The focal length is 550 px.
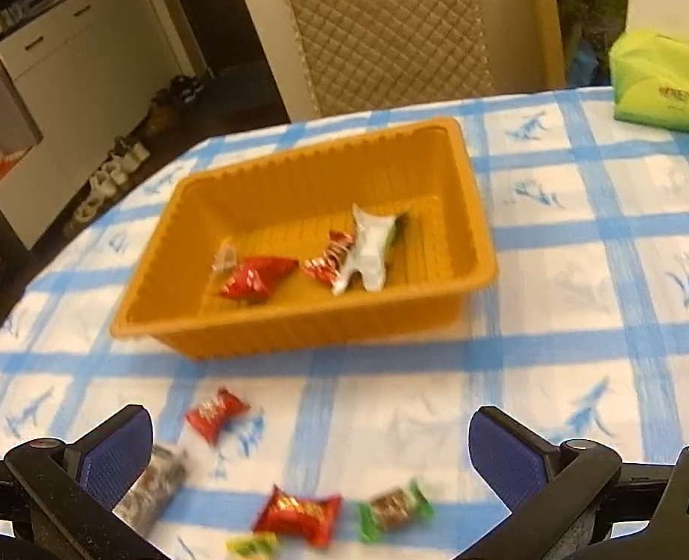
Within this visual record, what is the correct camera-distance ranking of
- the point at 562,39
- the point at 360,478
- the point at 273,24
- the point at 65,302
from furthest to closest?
the point at 273,24, the point at 562,39, the point at 65,302, the point at 360,478

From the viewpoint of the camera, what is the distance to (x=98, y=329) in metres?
0.504

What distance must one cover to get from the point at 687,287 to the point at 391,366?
22.9cm

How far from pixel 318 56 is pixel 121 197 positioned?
1531mm

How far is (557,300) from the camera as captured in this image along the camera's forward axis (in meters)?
0.384

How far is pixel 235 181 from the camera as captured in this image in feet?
1.714

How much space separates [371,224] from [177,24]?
3103 millimetres

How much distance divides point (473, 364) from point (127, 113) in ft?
9.220

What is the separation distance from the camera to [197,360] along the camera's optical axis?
43.7 cm

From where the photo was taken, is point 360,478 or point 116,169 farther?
point 116,169

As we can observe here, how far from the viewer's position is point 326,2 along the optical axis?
1.133 m

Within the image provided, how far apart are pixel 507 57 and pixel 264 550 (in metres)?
1.363

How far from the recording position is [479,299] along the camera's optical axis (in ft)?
1.333

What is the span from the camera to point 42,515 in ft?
0.223

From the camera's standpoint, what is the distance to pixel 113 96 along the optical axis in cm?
259.6

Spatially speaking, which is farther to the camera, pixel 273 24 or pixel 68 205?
pixel 68 205

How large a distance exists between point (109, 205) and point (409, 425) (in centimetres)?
232.2

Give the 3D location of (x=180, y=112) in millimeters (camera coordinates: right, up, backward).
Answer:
(-902, 927, -2900)

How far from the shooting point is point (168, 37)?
3.017 metres

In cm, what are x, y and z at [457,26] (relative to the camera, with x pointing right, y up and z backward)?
(25.3, 55.2, -111.7)

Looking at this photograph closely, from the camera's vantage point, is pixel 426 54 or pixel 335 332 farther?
pixel 426 54

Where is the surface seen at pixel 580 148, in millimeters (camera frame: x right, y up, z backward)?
(236, 130, -510)

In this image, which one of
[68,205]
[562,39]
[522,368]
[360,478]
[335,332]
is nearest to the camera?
[360,478]
